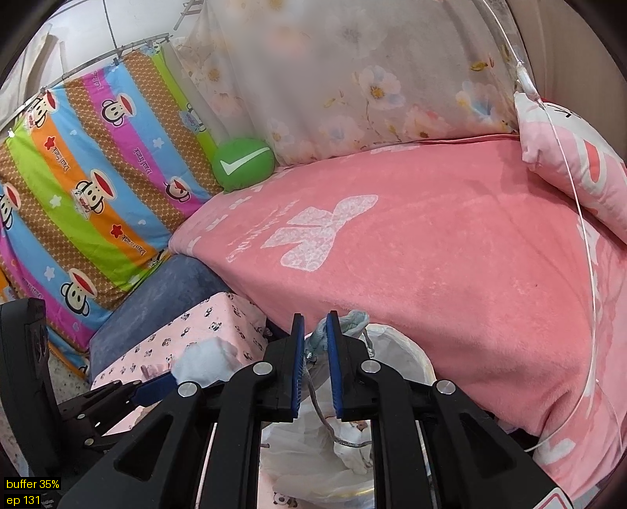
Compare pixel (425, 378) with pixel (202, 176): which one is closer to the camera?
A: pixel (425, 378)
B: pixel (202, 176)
A
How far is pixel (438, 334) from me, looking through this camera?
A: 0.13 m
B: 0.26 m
B
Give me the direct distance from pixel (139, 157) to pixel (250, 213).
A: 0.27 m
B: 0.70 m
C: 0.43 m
B
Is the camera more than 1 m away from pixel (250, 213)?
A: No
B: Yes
A
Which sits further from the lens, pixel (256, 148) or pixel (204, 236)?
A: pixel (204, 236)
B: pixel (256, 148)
B
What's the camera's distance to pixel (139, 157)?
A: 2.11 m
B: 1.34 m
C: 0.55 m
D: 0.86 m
D
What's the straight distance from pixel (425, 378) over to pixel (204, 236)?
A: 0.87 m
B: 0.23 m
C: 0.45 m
A
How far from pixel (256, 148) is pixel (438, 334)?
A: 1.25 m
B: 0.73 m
A
